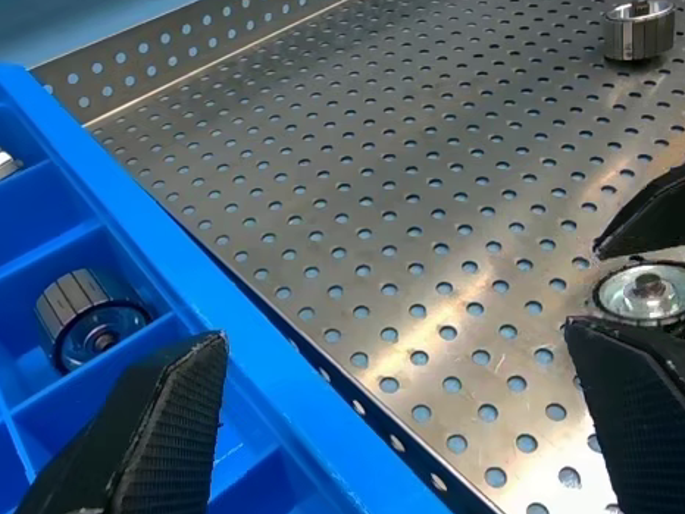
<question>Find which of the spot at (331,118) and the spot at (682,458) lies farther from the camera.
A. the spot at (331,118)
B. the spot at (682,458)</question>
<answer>A. the spot at (331,118)</answer>
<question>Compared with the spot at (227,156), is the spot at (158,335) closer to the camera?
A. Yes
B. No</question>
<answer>A. Yes</answer>
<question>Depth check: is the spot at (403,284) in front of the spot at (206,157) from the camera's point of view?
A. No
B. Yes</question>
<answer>B. Yes</answer>
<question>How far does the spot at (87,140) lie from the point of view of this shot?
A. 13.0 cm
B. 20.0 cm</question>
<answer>B. 20.0 cm</answer>
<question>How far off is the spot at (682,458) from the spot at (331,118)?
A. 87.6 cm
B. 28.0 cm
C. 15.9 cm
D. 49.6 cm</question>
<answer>B. 28.0 cm</answer>
